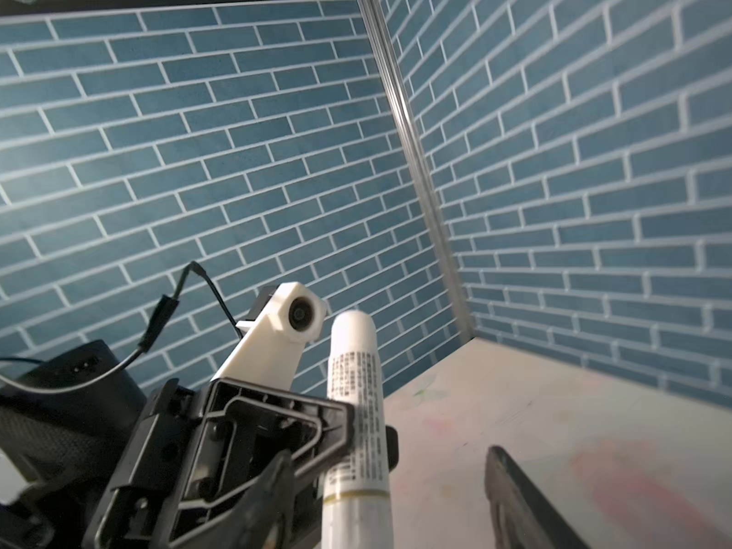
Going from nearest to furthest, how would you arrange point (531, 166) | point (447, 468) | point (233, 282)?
point (447, 468) → point (531, 166) → point (233, 282)

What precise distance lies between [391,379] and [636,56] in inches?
27.58

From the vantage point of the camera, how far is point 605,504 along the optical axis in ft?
1.080

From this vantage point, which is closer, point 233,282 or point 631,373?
point 631,373

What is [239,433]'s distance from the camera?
5.74 inches

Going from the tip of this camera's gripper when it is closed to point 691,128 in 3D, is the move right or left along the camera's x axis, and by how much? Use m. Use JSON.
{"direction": "right", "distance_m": 0.367}

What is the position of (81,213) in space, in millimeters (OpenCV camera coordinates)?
(-479, -96, 562)

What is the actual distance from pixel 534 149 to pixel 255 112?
54.5 centimetres

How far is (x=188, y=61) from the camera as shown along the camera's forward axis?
620 millimetres

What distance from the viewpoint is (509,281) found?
67.0 cm

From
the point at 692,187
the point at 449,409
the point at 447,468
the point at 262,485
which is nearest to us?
the point at 262,485

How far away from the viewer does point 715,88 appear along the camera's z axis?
311 mm

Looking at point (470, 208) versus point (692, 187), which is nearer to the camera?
point (692, 187)

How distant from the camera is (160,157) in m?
0.604

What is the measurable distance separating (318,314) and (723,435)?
513 mm

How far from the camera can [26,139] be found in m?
0.540

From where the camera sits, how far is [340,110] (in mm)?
739

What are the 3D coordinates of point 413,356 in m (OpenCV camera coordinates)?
(0.131, 0.205, 0.809)

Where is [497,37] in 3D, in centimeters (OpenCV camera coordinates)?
(21.8, -36.2, 50.8)

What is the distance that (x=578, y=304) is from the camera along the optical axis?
1.762 ft

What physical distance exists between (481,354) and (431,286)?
0.685ft

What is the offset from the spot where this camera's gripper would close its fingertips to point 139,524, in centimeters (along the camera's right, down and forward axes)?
(-9.7, 4.1, 3.6)

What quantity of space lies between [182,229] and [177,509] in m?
0.587

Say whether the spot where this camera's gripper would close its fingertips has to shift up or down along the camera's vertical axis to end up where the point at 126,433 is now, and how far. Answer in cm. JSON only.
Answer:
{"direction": "down", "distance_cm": 3.6}

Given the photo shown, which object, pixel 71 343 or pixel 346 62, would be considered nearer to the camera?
pixel 71 343

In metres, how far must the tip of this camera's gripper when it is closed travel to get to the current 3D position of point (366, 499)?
0.025

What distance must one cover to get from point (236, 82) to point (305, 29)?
0.197m
